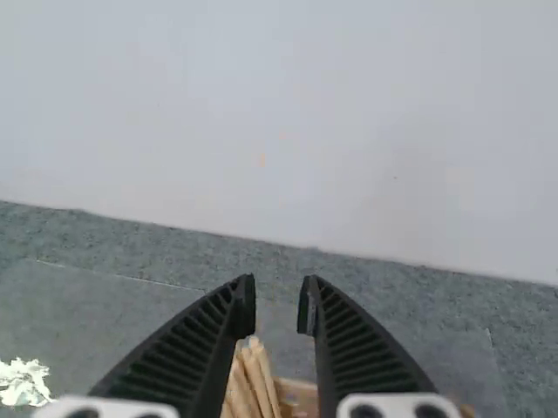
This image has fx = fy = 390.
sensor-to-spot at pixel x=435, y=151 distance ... 44.0 cm
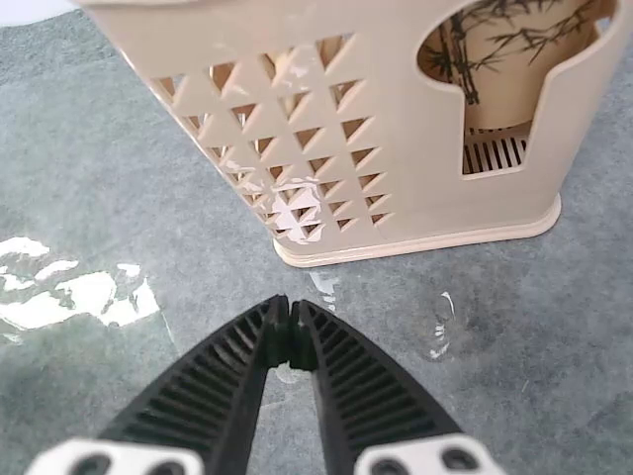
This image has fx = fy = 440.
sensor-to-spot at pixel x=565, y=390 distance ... 18.0 cm
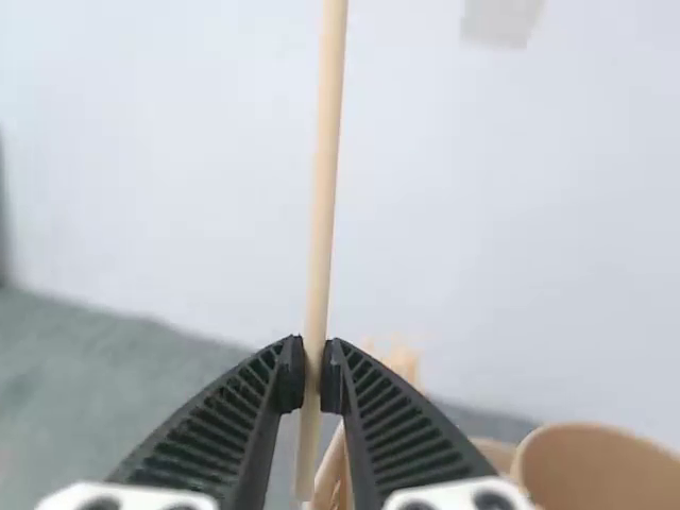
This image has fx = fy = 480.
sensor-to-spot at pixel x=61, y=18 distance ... 49.5 cm
